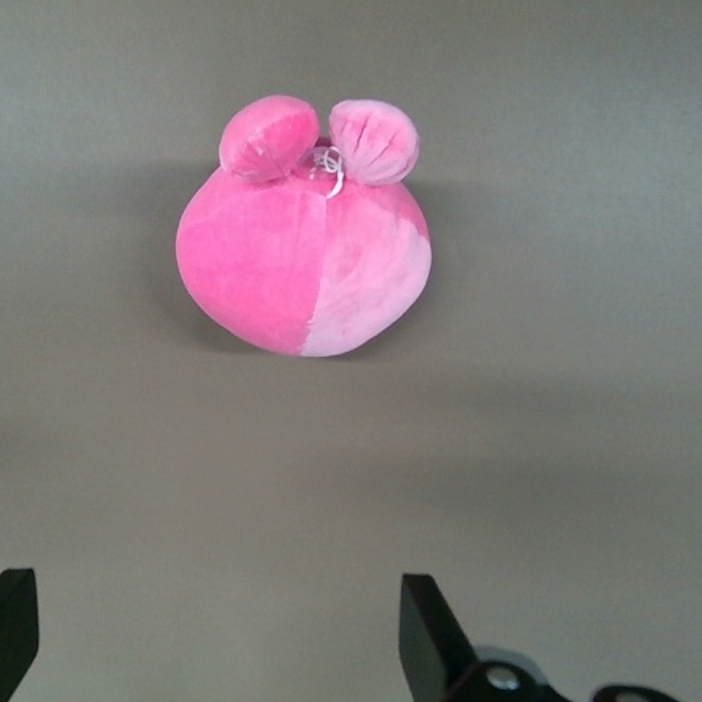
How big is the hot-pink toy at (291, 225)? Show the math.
True span ≈ 17.5 cm
Edge pixels: (180, 220), (428, 233)
Apparent span = √((428 - 180)² + (233 - 220)²) = 248 px
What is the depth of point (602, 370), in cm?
54.5
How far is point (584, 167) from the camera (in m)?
0.51
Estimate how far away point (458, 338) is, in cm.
54.0
